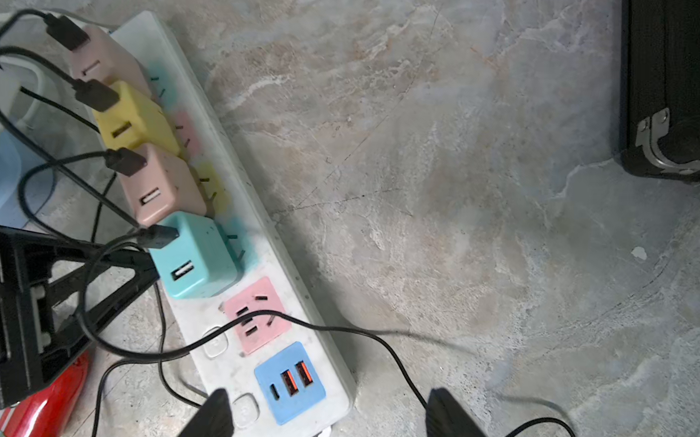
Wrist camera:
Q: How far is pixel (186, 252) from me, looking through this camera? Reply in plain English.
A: In camera coordinates, pixel (186, 252) has a depth of 16.8 centimetres.
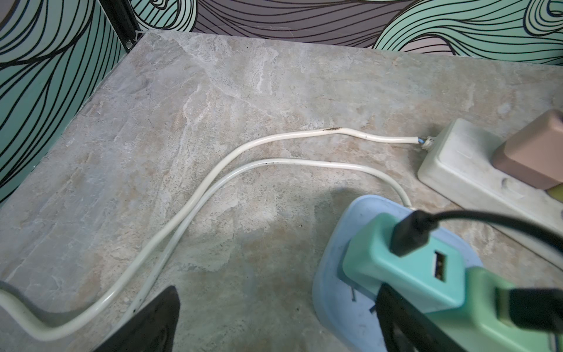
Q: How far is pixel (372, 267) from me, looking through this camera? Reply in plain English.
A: In camera coordinates, pixel (372, 267) has a depth of 8.7 centimetres.
